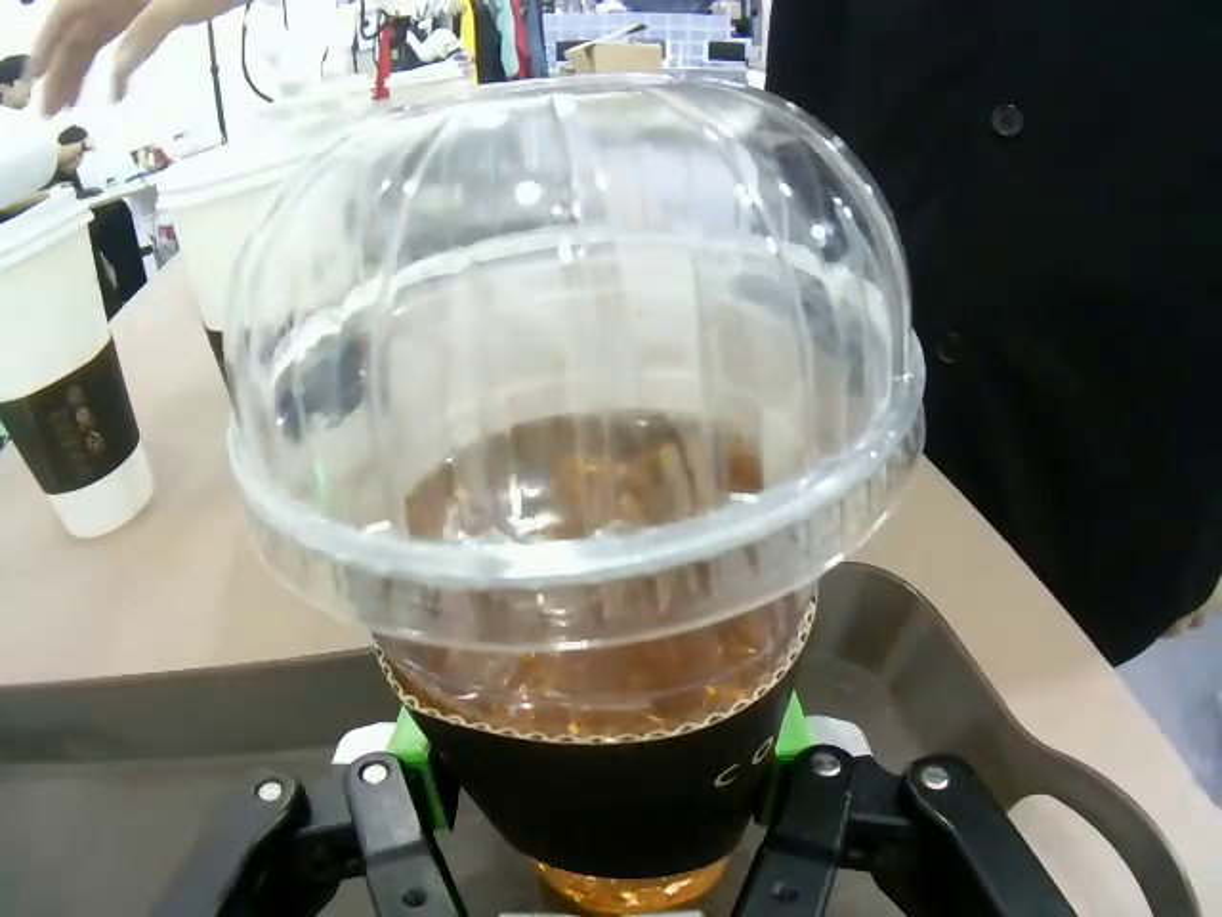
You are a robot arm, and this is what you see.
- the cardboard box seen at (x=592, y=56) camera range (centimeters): 158.6
